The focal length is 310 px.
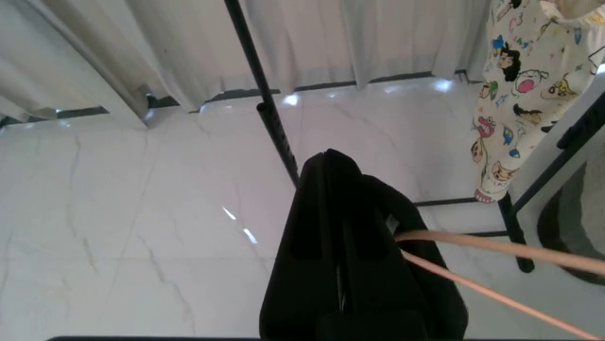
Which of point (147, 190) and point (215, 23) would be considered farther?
point (147, 190)

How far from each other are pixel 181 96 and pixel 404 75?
1168 mm

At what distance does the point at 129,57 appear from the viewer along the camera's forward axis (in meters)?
1.53

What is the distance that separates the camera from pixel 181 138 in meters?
1.67

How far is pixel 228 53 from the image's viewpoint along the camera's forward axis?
153.2 cm

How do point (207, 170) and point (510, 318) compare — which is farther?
point (207, 170)

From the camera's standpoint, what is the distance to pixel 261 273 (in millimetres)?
1212

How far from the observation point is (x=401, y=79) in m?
1.57

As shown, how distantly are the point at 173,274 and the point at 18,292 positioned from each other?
0.78m

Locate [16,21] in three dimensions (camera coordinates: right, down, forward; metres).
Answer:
(-1.144, -0.609, 1.213)

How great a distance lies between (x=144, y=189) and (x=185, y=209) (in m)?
0.29

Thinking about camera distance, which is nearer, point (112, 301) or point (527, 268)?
point (527, 268)

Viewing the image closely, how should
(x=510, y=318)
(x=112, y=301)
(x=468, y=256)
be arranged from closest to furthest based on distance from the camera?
(x=510, y=318), (x=468, y=256), (x=112, y=301)

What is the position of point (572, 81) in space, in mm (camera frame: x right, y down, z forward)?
(359, -121, 401)

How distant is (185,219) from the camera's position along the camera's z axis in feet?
4.64

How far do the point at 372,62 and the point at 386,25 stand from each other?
199 mm

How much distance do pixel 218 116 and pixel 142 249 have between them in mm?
778

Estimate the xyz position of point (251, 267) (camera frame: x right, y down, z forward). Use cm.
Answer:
(-19.9, 38.2, 123.7)

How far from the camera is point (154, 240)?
54.65 inches

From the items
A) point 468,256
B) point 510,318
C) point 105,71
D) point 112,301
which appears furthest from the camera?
point 105,71

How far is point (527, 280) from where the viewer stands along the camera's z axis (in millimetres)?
1029

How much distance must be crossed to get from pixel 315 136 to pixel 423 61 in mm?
657

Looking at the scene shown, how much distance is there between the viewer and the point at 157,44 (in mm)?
1387
